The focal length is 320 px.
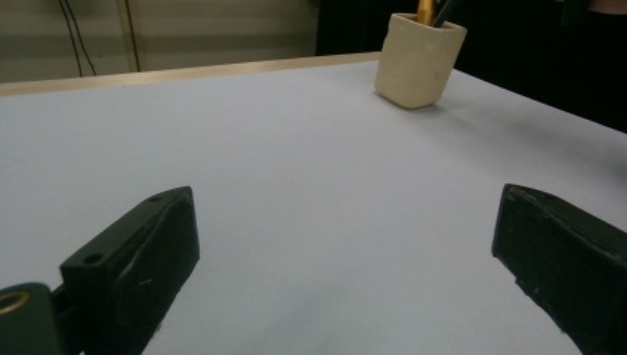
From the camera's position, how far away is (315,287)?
201 mm

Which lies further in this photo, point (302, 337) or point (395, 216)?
point (395, 216)

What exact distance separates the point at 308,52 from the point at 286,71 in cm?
156.6

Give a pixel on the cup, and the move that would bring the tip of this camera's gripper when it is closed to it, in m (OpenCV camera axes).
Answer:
[420, 59], offset (0.125, -0.157, 0.291)

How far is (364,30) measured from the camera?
4.519 feet

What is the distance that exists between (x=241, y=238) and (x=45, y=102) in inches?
10.85

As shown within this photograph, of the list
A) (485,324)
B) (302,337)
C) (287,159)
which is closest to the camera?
(302,337)

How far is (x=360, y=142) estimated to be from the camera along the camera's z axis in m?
0.356

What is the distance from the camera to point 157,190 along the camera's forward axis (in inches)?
9.81

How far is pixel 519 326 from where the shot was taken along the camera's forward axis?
0.199 metres

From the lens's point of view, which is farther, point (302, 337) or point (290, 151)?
point (290, 151)

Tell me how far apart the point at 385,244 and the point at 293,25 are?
70.59 inches

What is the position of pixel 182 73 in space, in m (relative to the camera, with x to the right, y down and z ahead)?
(-0.202, -0.160, 0.490)

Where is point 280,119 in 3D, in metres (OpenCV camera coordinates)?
(-0.039, -0.068, 0.373)

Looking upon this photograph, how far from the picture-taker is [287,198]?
26.3 centimetres

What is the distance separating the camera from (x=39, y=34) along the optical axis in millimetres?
1115

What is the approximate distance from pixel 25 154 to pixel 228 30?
1491 mm

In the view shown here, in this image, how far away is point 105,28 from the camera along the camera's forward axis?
1235mm
